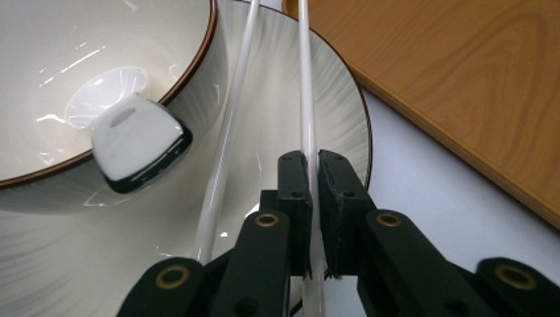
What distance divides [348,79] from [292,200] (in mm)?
78

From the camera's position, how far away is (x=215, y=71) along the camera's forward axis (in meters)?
0.096

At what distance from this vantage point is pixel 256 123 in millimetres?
151

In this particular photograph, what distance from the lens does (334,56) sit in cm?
13.8

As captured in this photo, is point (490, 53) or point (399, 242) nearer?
point (399, 242)

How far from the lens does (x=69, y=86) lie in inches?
5.22

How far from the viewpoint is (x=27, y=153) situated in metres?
0.111

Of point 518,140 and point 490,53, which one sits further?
point 490,53

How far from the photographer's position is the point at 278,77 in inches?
6.27

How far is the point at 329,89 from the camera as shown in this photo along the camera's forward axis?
0.140 m

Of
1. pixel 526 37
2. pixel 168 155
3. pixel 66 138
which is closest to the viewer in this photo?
pixel 168 155

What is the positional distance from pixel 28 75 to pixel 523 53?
0.254m

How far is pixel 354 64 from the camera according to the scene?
169mm

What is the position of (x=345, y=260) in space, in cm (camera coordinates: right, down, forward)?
(1.7, 2.7, 7.6)

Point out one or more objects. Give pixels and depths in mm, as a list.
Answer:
- plate (337, 99): 137 mm
- bowl (53, 85): 128 mm

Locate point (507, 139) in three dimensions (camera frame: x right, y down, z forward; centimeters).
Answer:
(11.4, -1.0, 14.2)

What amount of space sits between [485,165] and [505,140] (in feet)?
0.082

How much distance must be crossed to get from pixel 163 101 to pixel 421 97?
0.136m
